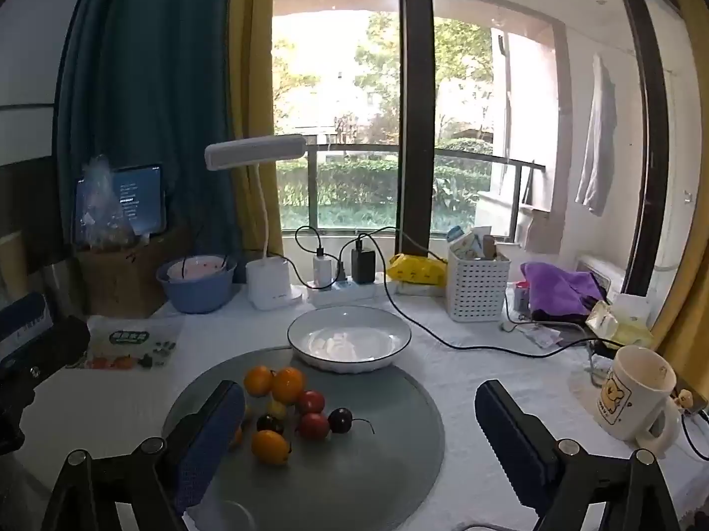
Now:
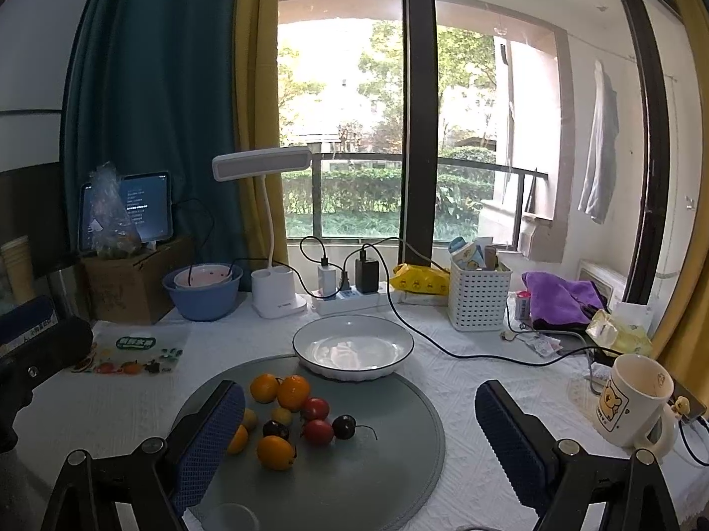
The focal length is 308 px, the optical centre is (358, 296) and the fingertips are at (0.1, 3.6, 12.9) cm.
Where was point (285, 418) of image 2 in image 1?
[279, 412]
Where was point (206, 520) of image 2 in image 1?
[201, 518]
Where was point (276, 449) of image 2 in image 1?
[271, 444]
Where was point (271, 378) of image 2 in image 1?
[265, 371]
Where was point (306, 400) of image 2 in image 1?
[301, 393]
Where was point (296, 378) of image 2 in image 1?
[291, 370]
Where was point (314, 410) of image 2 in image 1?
[309, 403]
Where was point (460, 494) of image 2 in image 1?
[461, 490]
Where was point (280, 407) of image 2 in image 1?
[274, 400]
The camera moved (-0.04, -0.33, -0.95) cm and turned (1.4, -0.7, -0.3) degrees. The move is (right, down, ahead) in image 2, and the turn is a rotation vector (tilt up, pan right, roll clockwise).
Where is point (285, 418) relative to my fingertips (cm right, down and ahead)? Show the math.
In image 1: (279, 412)
Lens distortion: small
With the camera's turn undone = (279, 412) rotated by (-1.4, 0.7, 0.3) degrees = (282, 420)
Shift in x = 282 − 285 = -3 px, too small to triangulate
Estimated depth ≈ 31.1 cm
Right of the camera ≈ -8.1 cm
Down from the camera ≈ 13.4 cm
Offset = (right, down, depth) − fingertips = (-8.1, 13.4, 31.1) − (0.1, 3.6, 12.9) = (-8.2, 9.8, 18.2) cm
Between the fingers? no
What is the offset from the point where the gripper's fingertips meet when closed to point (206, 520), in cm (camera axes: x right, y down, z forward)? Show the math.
In image 1: (201, 518)
Lens distortion: too large to triangulate
Estimated depth ≈ 18.8 cm
Right of the camera ≈ -13.1 cm
Down from the camera ≈ 19.5 cm
Offset = (right, down, depth) − fingertips = (-13.1, 19.5, 18.8) − (0.1, 3.6, 12.9) = (-13.2, 15.9, 5.9) cm
Between the fingers? no
